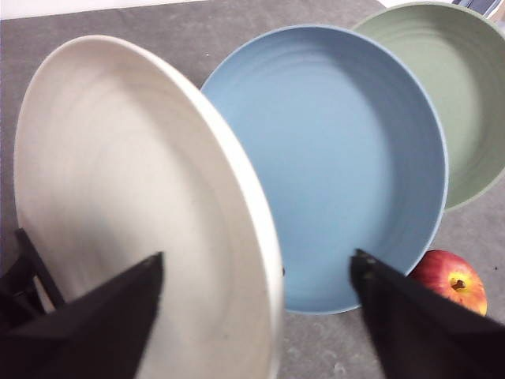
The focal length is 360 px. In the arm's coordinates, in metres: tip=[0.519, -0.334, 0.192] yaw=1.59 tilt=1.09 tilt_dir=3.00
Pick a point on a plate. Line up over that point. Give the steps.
Plate: pixel (132, 170)
Where the gripper would land: (254, 268)
Error right in the image ≈ -0.059 m
Error up in the image ≈ 0.069 m
Image right, in the arm's axes = (cos(yaw), sin(yaw)) = (cos(1.59), sin(1.59)) = (-0.019, 1.000)
Image up, in the arm's axes = (-sin(yaw), cos(yaw)) = (-1.000, -0.019)
Move = error right * image right + error up * image up = -0.059 * (-0.019, 1.000) + 0.069 * (-1.000, -0.019) = (-0.068, -0.060) m
Goal = tip + move = (0.519, -0.334) + (-0.068, -0.060) = (0.451, -0.394) m
Length of the move = sqrt((-0.068)^2 + (-0.060)^2) = 0.091 m
Lined up to begin with (within 0.02 m)? 0.091 >= 0.02, so no
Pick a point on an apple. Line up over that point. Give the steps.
Apple: pixel (443, 272)
Where the gripper would land: (254, 268)
Error right in the image ≈ 0.193 m
Error up in the image ≈ 0.077 m
Image right, in the arm's axes = (cos(yaw), sin(yaw)) = (cos(1.59), sin(1.59)) = (-0.019, 1.000)
Image up, in the arm's axes = (-sin(yaw), cos(yaw)) = (-1.000, -0.019)
Move = error right * image right + error up * image up = 0.193 * (-0.019, 1.000) + 0.077 * (-1.000, -0.019) = (-0.081, 0.192) m
Goal = tip + move = (0.519, -0.334) + (-0.081, 0.192) = (0.438, -0.142) m
Length of the move = sqrt((-0.081)^2 + 0.192^2) = 0.208 m
Lined up to begin with (within 0.02 m)? 0.208 >= 0.02, so no
